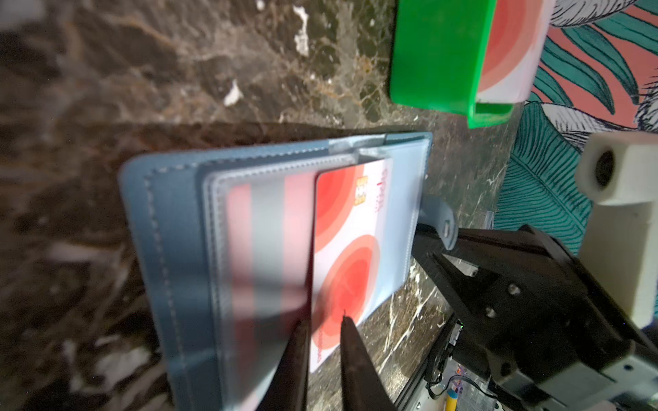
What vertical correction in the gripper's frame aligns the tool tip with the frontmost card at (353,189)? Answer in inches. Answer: You'd move 1.9in up.
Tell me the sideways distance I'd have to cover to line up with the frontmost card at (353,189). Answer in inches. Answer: Something like 0.5in right.
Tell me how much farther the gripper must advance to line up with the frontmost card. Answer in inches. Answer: Looks like 1.0in.
